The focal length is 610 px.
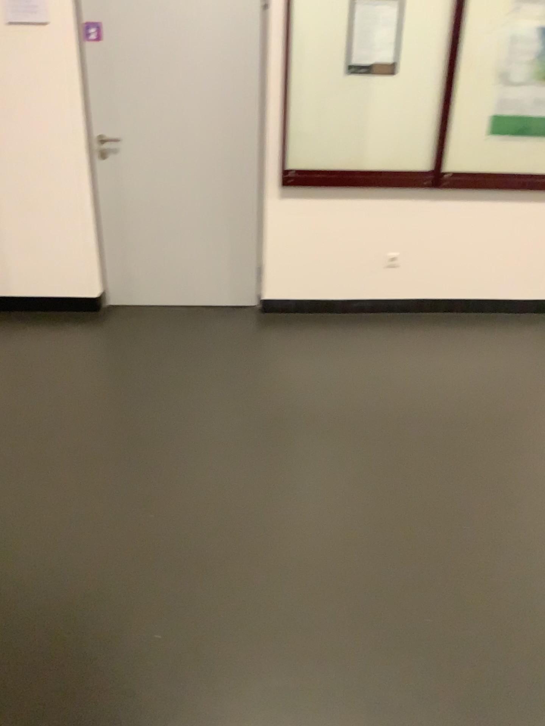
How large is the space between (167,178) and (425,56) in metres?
1.61

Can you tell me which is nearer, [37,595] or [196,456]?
[37,595]

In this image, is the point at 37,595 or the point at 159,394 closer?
the point at 37,595

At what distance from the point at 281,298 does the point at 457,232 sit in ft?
3.84

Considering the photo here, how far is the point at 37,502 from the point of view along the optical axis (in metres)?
2.13

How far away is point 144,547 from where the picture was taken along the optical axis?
1950 mm

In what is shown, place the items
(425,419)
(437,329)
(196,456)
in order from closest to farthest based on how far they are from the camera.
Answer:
(196,456) < (425,419) < (437,329)

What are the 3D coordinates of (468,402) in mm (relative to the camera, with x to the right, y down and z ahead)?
(943, 228, 2900)

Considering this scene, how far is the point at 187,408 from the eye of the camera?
2777 millimetres

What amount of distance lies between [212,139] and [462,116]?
56.7 inches

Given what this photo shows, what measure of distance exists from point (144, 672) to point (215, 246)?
8.90 feet

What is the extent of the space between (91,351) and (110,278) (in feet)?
2.37

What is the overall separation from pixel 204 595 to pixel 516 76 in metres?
3.18

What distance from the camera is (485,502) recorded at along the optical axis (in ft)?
7.26

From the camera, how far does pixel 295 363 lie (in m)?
3.25

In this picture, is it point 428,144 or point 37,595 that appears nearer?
point 37,595

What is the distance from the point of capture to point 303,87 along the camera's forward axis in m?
3.34

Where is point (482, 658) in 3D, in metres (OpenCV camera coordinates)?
(0.56, 0.81, 1.61)

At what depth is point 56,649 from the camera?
160cm

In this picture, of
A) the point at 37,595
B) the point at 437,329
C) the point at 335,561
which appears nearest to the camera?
the point at 37,595

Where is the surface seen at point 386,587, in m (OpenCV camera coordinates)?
(0.35, 0.70, 1.83)

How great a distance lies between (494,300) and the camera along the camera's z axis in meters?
3.99

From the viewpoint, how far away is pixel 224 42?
131 inches
